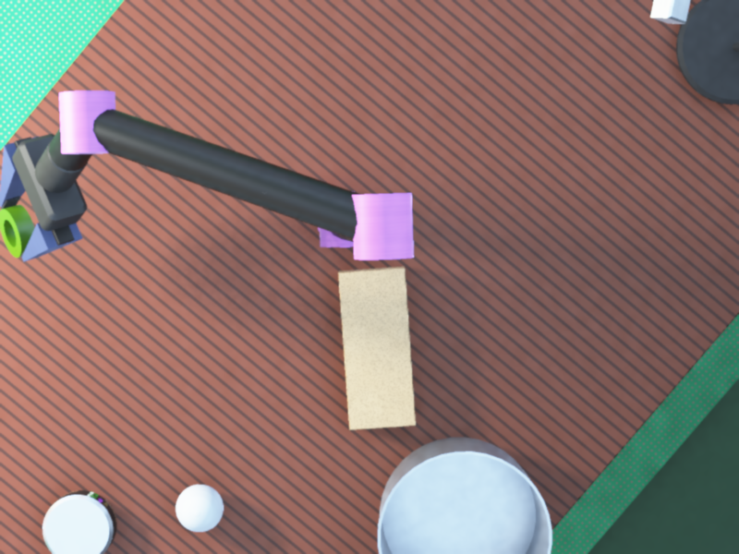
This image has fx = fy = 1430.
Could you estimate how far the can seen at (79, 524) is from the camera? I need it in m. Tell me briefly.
Looks like 1.72 meters.
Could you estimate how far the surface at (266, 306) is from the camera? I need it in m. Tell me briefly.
Looks like 1.74 meters.
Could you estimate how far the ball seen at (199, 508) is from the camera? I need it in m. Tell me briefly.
Looks like 1.70 meters.
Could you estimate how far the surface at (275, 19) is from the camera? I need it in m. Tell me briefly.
Looks like 1.72 meters.
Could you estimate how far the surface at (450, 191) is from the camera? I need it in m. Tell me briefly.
Looks like 1.73 meters.
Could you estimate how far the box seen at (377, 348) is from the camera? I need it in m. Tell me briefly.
Looks like 1.70 meters.
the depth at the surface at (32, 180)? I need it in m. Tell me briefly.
About 1.45 meters from the camera.
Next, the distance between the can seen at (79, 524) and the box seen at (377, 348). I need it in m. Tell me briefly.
They're about 0.42 meters apart.
